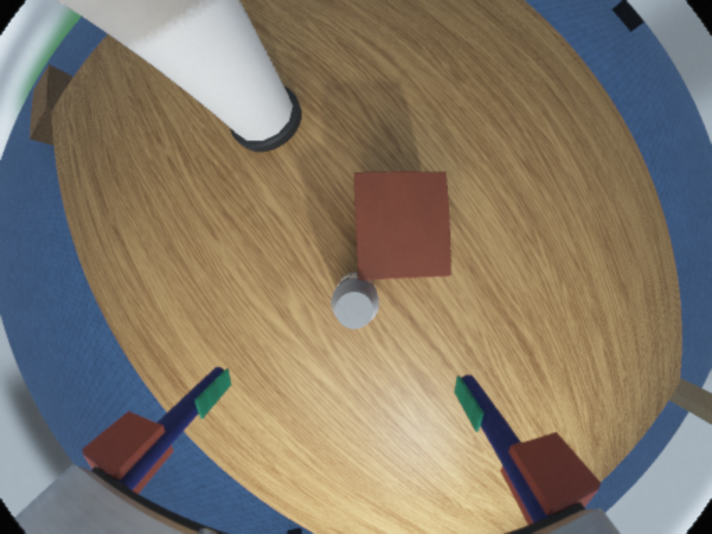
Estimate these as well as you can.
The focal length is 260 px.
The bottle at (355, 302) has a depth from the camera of 20.4 cm.
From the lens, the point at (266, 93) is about 19.2 cm away.
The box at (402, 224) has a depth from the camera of 21.1 cm.
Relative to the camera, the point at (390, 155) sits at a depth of 28.3 cm.
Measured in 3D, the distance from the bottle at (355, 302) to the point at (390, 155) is 17.9 cm.
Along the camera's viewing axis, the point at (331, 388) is 30.7 cm out.
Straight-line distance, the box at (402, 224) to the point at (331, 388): 22.1 cm.
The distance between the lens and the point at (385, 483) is 32.0 cm.
